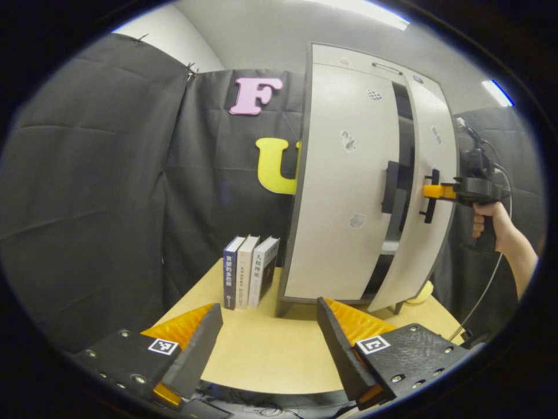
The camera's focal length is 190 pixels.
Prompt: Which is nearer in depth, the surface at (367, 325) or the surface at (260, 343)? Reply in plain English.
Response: Depth-wise, of the surface at (367, 325) and the surface at (260, 343), the nearer is the surface at (367, 325).

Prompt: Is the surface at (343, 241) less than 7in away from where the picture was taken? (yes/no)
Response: No

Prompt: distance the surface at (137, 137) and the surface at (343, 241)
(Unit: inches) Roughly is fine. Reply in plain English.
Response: The distance of the surface at (137, 137) from the surface at (343, 241) is about 17in.

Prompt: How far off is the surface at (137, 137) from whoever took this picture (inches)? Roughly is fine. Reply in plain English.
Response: The distance from the camera to the surface at (137, 137) is 11in.

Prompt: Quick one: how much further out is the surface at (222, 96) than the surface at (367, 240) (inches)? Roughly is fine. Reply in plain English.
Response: The front-to-back separation from the surface at (367, 240) back to the surface at (222, 96) is 7in.

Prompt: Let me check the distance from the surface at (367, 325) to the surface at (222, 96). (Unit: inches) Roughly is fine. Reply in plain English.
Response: The straight-line distance between the surface at (367, 325) and the surface at (222, 96) is 22in.

